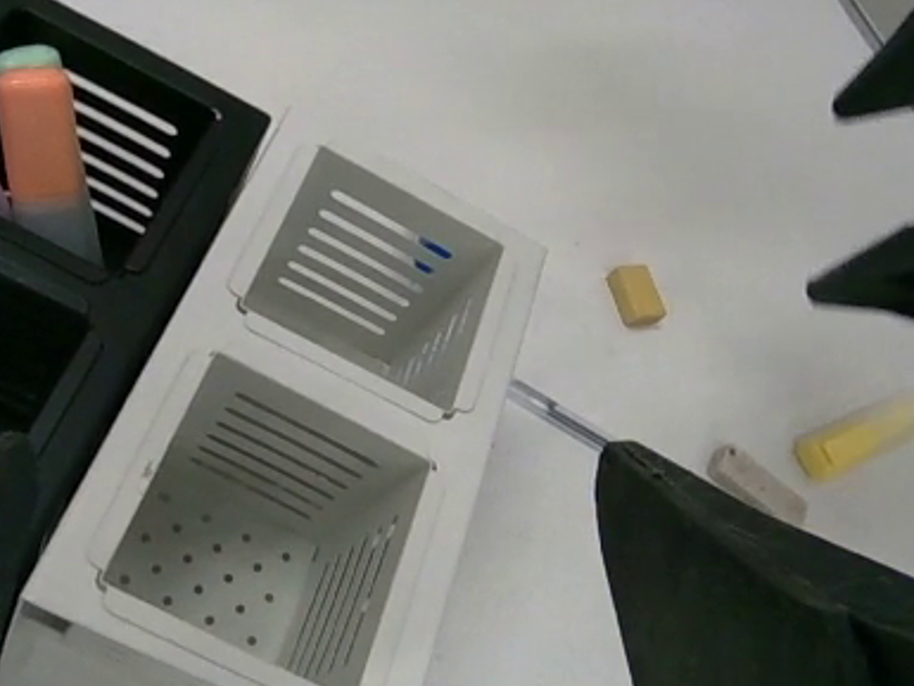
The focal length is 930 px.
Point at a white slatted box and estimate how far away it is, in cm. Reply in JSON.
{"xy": [262, 535], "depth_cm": 35.8}
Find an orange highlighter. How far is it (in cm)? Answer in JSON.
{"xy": [34, 98], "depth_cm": 28.6}
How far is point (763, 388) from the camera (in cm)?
52.5
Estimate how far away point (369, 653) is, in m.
0.24
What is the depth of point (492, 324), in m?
0.31
